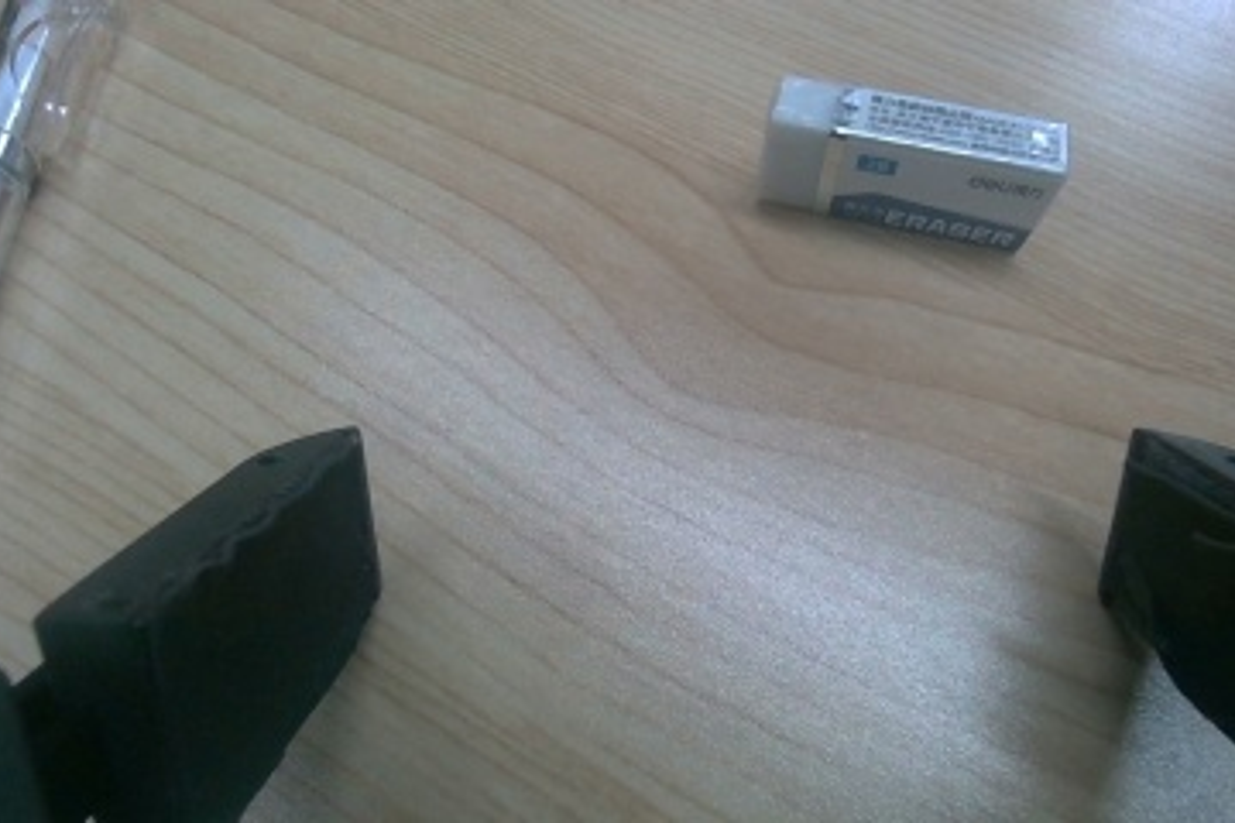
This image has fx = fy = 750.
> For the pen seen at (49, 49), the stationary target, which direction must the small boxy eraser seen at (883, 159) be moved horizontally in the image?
left
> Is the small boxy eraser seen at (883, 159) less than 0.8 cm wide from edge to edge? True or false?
false
